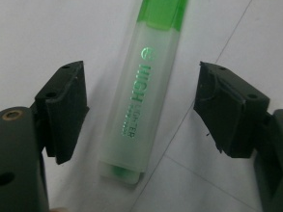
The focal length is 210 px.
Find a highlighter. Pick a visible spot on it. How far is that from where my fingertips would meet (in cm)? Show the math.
Where the fingertips would meet: at (136, 88), depth: about 10.8 cm
Highlighter: at (142, 88), depth: about 10.5 cm
Forward = object depth - fingertip depth = 10.5 - 10.8 = -0.3 cm
Right of the fingertips: about 0.3 cm
Down from the fingertips: about 0.0 cm
Distance = sqrt(forward^2 + right^2 + down^2) = sqrt((-0.3)^2 + 0.3^2 + 0.0^2) = 0.4 cm
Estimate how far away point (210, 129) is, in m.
0.094
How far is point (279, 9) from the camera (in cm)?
12.1
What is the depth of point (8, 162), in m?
0.055
